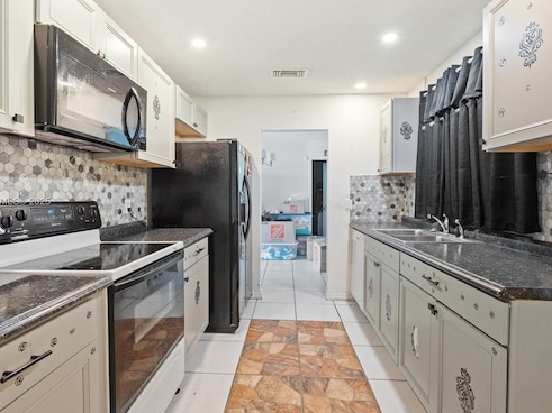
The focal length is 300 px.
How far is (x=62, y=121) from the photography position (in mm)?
1170

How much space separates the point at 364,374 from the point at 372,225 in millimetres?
1524

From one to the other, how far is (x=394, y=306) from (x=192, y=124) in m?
2.38

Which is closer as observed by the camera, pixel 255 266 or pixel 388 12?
pixel 388 12

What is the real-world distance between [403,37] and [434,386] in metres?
2.26

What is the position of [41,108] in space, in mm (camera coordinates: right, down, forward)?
(-908, -380, 1109)

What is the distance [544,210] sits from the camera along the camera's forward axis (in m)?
1.59

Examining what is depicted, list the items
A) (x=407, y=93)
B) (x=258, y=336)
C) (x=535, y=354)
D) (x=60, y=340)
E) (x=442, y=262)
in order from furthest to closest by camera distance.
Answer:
(x=407, y=93), (x=258, y=336), (x=442, y=262), (x=535, y=354), (x=60, y=340)

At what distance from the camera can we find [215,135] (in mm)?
3476

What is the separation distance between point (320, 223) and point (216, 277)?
391 centimetres

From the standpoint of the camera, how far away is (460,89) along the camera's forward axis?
208cm

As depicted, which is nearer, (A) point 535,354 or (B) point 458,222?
(A) point 535,354

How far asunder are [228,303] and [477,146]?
85.4 inches

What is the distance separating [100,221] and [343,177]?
2507mm

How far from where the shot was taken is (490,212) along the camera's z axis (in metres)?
1.78

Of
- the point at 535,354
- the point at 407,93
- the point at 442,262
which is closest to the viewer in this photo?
the point at 535,354

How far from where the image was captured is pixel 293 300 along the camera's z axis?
135 inches

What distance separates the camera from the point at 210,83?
3.07 metres

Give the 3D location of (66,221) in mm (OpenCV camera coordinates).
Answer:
(-1109, 79, 1535)

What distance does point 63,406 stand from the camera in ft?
2.81

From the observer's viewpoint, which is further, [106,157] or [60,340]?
[106,157]

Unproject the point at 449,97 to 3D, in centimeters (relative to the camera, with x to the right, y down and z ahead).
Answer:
(127, -81, 222)

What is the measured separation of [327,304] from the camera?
10.9 ft
